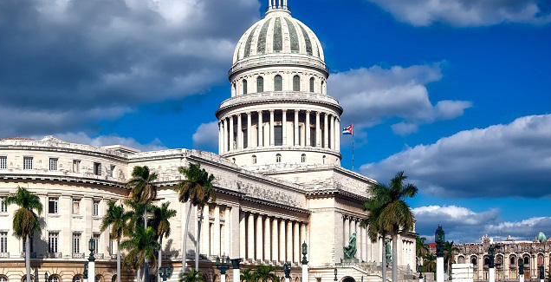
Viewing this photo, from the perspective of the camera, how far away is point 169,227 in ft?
256

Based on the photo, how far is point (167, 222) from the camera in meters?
76.8

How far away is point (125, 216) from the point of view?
7706 centimetres

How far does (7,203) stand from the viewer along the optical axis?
2932 inches

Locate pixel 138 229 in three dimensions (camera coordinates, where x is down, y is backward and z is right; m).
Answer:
(7.36, -73.38, -11.43)

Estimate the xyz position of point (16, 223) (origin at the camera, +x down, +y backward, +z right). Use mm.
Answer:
(6787, -72136, -21318)

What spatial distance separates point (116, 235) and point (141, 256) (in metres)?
5.94

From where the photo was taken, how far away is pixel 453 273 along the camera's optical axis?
56.3m

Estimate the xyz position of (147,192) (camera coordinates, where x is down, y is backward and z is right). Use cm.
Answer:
(444, -7660, -1109)

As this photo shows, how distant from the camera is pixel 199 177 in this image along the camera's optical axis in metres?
76.6

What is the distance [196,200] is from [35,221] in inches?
536

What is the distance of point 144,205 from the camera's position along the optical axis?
7680cm

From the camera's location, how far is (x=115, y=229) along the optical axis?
77.4 metres

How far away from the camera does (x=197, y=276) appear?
73.9 meters
